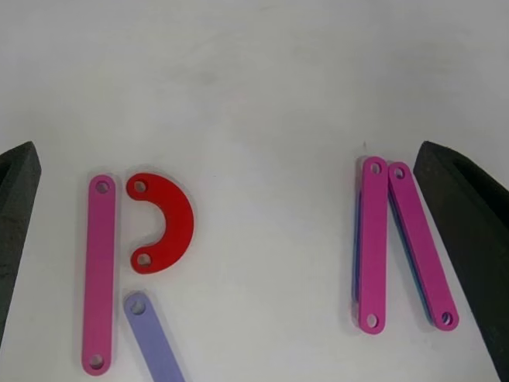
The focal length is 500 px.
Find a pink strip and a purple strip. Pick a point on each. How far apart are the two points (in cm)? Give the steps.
Pink strip: pixel (102, 191), depth ~ 34.1 cm
Purple strip: pixel (140, 313), depth ~ 32.7 cm
Difference across the image ~ 8.4 cm
Depth difference = 34.1 - 32.7 = 1.4 cm
Straight-line distance = sqrt(difference across the image**2 + depth difference**2) = sqrt(8.4**2 + 1.4**2) = 8.5 cm
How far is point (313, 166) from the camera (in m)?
0.38
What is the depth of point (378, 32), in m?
0.42
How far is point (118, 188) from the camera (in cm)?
34.8
